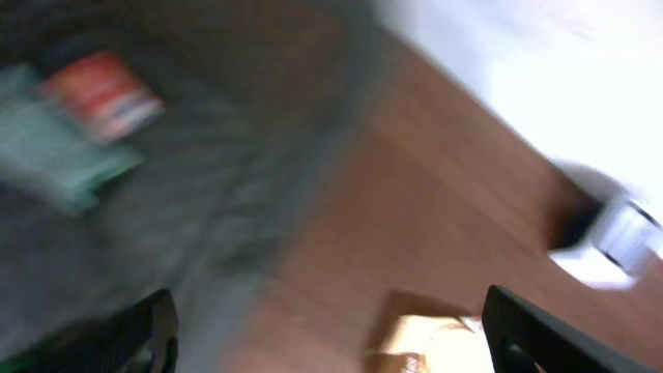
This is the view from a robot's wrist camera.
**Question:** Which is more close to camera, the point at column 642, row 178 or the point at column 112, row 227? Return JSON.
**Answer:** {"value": "point at column 112, row 227"}

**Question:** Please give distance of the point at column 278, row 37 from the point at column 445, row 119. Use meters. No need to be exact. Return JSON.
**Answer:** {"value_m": 0.27}

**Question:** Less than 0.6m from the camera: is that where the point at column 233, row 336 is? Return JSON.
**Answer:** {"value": true}

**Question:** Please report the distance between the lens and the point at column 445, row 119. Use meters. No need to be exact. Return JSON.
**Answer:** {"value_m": 0.51}

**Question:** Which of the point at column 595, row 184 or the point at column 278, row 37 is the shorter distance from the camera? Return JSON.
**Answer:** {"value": "point at column 278, row 37"}

